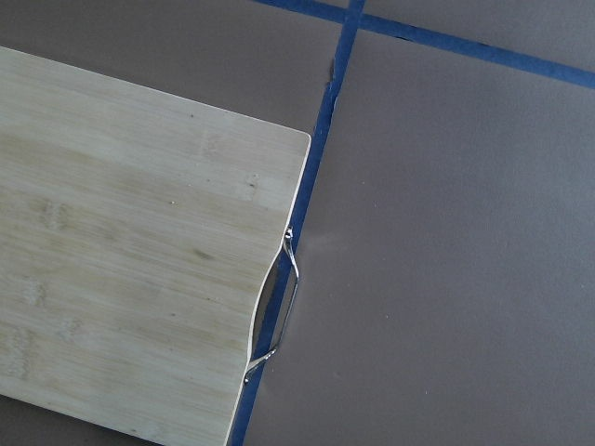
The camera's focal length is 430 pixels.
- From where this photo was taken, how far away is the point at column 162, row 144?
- 29.7 centimeters
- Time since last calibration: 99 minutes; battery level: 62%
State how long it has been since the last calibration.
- It has been 99 minutes since the last calibration.
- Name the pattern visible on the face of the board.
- Wood grain
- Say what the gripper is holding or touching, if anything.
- Nothing that can be seen
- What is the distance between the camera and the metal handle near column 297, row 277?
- 30.9 centimeters
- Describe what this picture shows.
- A light wooden board with a metal handle lies on a dull brownish-grey surface marked with crossing strips of blue tape.
